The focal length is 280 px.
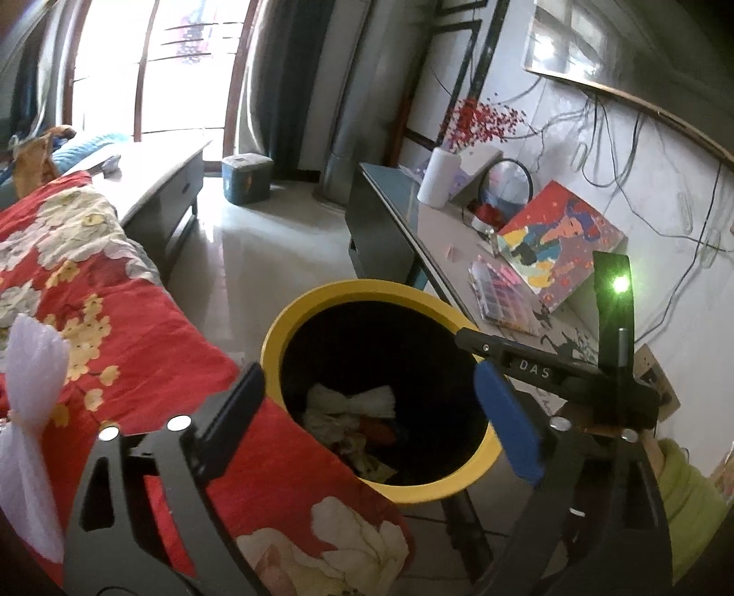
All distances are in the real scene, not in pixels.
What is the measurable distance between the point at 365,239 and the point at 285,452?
945 millimetres

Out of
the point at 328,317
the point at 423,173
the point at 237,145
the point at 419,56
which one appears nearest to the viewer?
the point at 328,317

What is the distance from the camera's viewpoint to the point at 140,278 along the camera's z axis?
0.621 feet

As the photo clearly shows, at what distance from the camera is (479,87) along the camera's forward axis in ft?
2.994

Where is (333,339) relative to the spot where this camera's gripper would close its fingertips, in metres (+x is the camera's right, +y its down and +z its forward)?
(-0.043, 0.026, 0.235)

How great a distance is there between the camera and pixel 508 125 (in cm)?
67.3

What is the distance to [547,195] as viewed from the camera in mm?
666

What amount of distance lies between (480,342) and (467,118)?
863 millimetres

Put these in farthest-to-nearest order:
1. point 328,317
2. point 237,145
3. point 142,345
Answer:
1. point 237,145
2. point 328,317
3. point 142,345

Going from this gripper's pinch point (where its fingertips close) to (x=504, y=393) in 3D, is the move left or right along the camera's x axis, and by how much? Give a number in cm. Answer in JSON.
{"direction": "right", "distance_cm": 4.9}

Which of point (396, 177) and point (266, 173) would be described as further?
point (266, 173)

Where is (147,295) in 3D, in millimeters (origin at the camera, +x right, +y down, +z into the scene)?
(-180, 2, 181)

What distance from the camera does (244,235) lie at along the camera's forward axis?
1.262 metres

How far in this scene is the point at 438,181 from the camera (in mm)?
843

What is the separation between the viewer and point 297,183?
1.875 m

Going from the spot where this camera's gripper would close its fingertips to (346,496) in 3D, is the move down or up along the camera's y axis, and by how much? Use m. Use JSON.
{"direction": "down", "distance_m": 0.079}

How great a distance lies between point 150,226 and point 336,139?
1197 mm

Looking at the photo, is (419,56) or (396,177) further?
(419,56)

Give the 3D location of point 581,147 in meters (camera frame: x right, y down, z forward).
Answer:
(0.607, -0.410, 0.547)

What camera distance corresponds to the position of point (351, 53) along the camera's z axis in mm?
1204

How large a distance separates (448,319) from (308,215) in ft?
4.450

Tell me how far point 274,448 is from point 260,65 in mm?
1808

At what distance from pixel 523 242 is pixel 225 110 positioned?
2.052 metres

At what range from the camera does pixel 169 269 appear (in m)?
0.903

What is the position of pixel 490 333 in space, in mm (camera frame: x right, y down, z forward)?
(222, 73, 472)

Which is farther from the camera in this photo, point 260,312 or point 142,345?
point 260,312

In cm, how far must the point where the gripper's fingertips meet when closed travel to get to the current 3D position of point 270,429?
6.9
